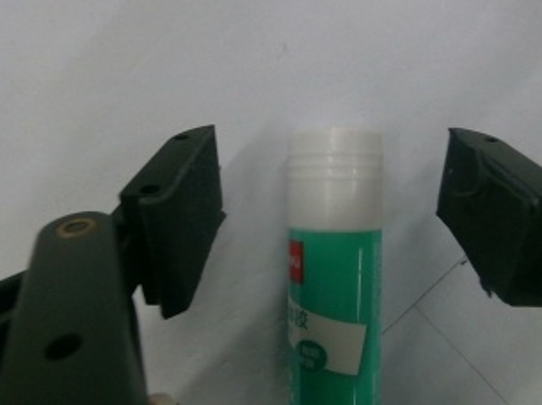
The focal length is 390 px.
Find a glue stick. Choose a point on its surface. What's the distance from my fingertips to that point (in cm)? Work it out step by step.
Where the fingertips would meet: pixel (322, 175), depth ≈ 10.8 cm
Glue stick: pixel (334, 272), depth ≈ 9.1 cm
Ahead = object depth - fingertip depth = 9.1 - 10.8 = -1.7 cm
Right of the fingertips ≈ 0.2 cm
Down from the fingertips ≈ 2.4 cm
Total distance = sqrt(ahead^2 + right^2 + down^2) = sqrt((-1.7)^2 + 0.2^2 + 2.4^2) = 2.9 cm
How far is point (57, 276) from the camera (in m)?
0.060
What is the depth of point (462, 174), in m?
0.089
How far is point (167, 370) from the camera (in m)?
0.117
